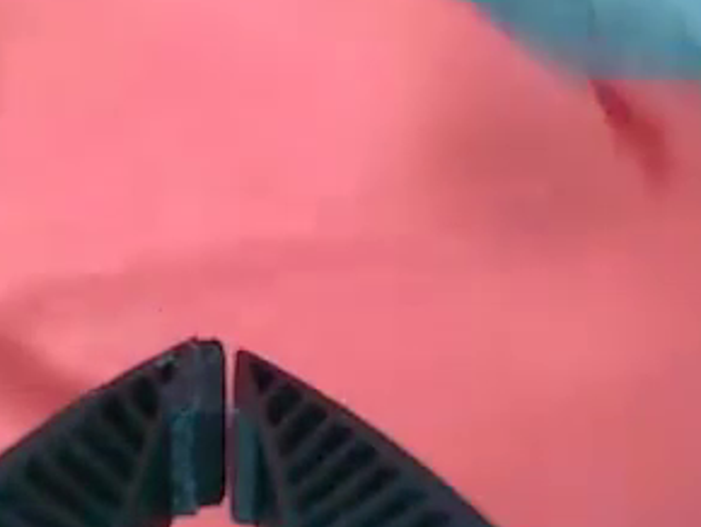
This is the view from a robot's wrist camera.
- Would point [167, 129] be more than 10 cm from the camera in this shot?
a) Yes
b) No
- a
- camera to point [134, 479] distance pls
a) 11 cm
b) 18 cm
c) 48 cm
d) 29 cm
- a
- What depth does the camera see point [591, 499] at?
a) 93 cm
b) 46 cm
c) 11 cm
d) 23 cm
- d
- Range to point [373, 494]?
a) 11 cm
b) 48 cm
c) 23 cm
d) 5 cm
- a
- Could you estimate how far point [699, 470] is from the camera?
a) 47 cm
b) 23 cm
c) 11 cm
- b
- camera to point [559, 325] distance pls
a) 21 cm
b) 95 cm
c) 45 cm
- a
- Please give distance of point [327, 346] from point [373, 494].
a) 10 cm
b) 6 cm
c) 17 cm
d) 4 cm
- a
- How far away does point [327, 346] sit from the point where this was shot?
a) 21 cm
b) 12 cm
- a
